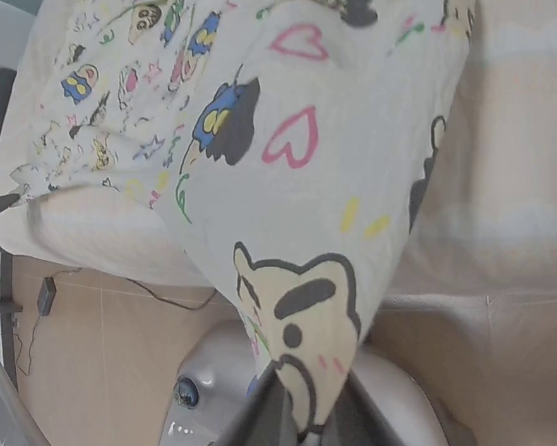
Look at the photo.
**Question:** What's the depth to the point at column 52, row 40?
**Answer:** ~52.9 cm.

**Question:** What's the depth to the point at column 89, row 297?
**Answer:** ~118.8 cm.

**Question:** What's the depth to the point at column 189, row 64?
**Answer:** ~21.0 cm.

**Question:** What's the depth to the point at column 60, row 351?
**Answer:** ~135.3 cm.

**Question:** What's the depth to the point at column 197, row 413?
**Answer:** ~43.5 cm.

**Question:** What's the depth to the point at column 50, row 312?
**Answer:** ~144.8 cm.

